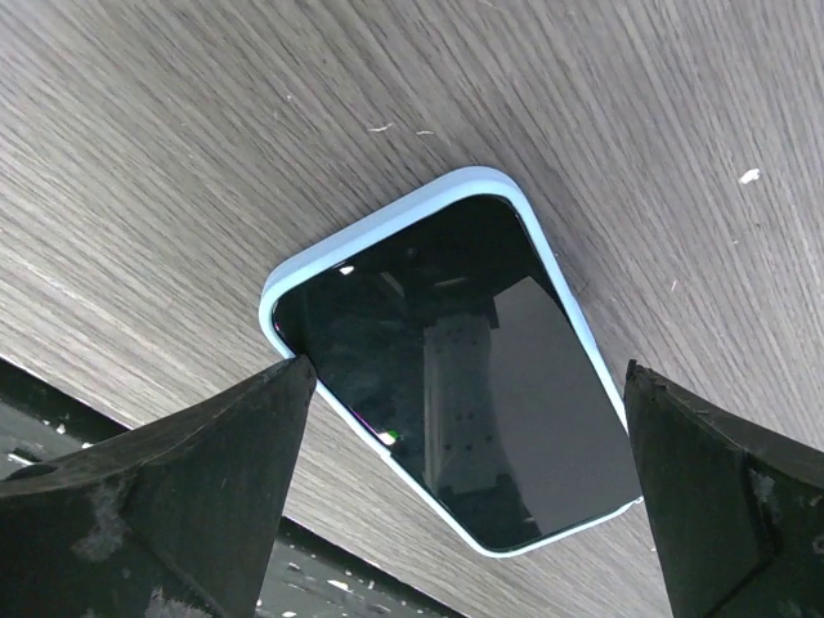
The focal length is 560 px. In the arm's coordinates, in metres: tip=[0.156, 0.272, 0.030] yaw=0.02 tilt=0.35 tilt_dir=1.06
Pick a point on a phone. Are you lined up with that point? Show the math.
Phone: pixel (424, 305)
Where the gripper would land: (457, 350)
Error right in the image ~ -0.009 m
Error up in the image ~ 0.016 m
Image right, in the arm's axes = (cos(yaw), sin(yaw)) = (cos(0.02), sin(0.02)) = (1.000, 0.020)
Image up, in the arm's axes = (-sin(yaw), cos(yaw)) = (-0.020, 1.000)
Move = error right * image right + error up * image up = -0.009 * (1.000, 0.020) + 0.016 * (-0.020, 1.000) = (-0.009, 0.016) m
Target = tip + move = (0.156, 0.272) + (-0.009, 0.016) = (0.147, 0.288) m
Length of the move = sqrt((-0.009)**2 + 0.016**2) = 0.018 m
Lined up (within 0.02 m)? 0.018 < 0.02, so yes
